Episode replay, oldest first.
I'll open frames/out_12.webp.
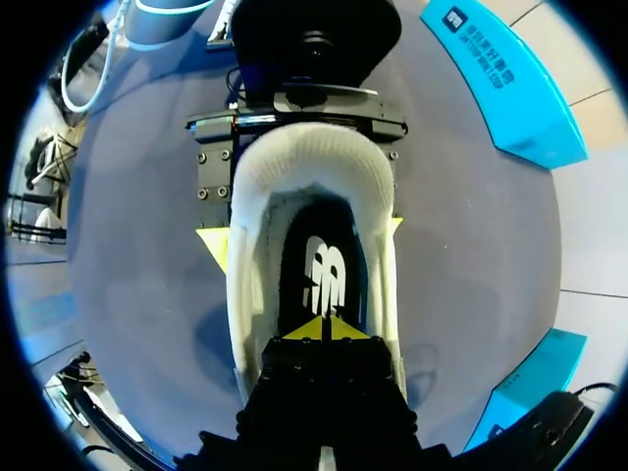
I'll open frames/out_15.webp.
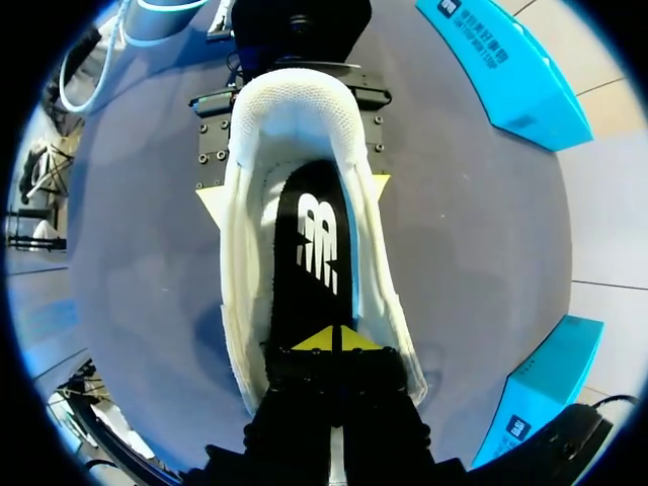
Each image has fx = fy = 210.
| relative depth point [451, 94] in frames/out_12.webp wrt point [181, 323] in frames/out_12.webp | 6 cm |
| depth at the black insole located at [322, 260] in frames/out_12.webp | 12 cm |
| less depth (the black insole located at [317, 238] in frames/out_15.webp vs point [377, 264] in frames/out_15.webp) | point [377, 264] in frames/out_15.webp |
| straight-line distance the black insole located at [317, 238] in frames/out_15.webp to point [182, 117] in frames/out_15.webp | 19 cm |
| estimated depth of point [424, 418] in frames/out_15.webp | 20 cm |
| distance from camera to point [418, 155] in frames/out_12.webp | 18 cm |
